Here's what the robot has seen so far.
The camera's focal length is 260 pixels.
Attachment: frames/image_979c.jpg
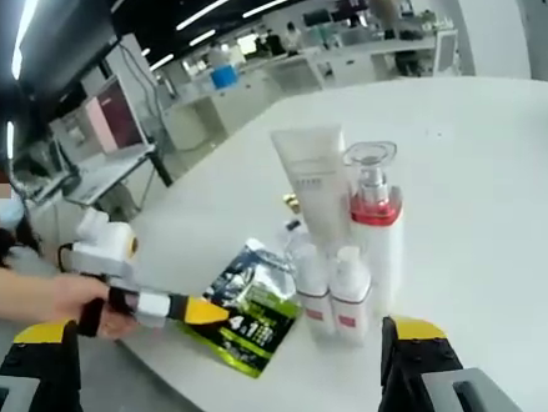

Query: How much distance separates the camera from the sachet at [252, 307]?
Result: ~299 millimetres
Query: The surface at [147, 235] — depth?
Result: ~547 millimetres
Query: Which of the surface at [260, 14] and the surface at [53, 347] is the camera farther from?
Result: the surface at [260, 14]
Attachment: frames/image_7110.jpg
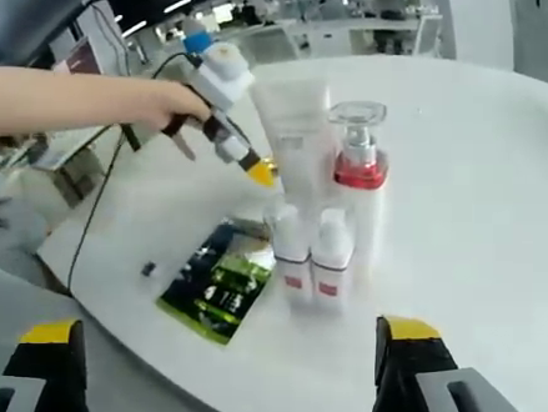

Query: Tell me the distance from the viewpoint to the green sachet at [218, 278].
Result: ~289 millimetres
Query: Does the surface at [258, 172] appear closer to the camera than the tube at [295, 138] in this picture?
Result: no
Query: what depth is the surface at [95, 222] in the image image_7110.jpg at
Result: ~452 millimetres
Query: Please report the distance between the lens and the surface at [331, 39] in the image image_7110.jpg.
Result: ~1981 millimetres
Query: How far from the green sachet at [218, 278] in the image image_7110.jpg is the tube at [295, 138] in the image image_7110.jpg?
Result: ~181 millimetres
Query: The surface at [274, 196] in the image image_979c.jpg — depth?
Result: ~507 millimetres
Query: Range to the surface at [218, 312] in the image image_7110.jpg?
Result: ~255 millimetres
